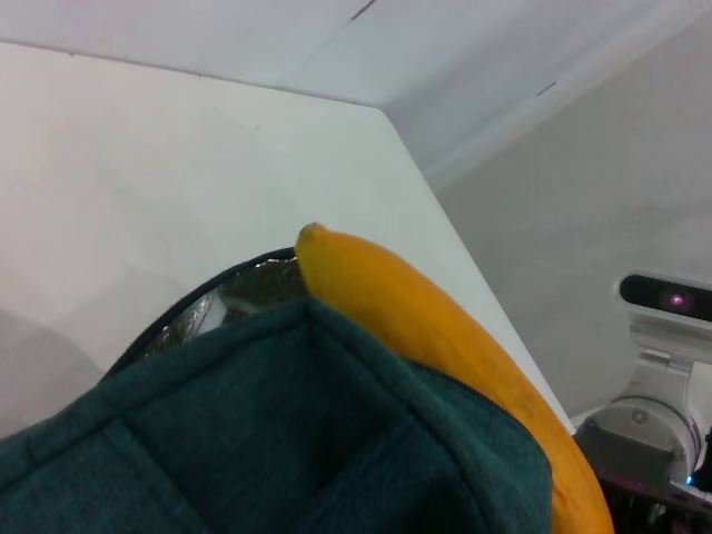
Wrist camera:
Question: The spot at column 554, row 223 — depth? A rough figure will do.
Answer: Depth: 134cm.

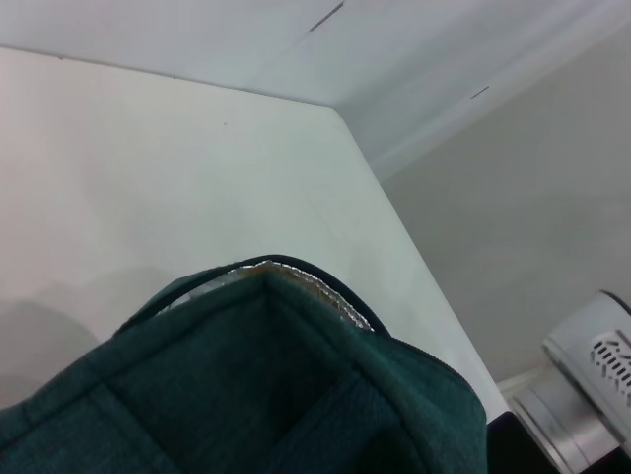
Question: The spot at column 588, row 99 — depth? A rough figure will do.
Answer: Depth: 125cm.

